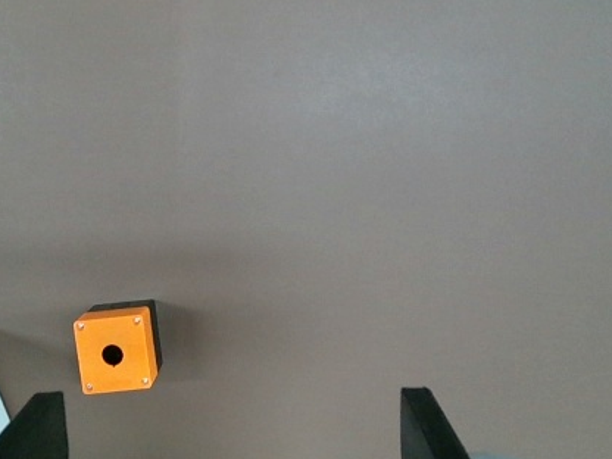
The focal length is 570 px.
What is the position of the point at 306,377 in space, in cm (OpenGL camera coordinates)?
(0.0, -16.7, -66.1)

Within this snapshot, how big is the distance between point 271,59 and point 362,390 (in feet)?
1.26

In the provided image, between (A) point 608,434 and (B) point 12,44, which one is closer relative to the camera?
(B) point 12,44

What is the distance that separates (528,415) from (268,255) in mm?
352

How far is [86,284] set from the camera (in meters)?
0.63

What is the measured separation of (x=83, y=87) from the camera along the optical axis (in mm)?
598

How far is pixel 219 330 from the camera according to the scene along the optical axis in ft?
2.12

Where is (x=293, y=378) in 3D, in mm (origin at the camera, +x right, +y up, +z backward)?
(-15, -169, -660)

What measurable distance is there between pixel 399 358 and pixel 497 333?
11.5cm

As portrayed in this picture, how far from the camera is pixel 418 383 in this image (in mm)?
669

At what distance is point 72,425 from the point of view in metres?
0.65

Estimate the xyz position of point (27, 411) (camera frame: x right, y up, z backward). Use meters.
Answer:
(-0.068, -0.044, -0.138)

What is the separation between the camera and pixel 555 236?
65.1 cm

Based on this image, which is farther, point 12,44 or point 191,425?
point 191,425

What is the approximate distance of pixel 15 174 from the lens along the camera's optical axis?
0.61 meters

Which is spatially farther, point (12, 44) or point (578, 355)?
point (578, 355)

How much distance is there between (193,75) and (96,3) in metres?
0.13

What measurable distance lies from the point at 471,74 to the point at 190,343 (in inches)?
16.97

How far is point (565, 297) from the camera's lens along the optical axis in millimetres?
662

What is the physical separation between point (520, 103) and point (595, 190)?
5.07 inches

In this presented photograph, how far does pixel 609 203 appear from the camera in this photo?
0.65 m
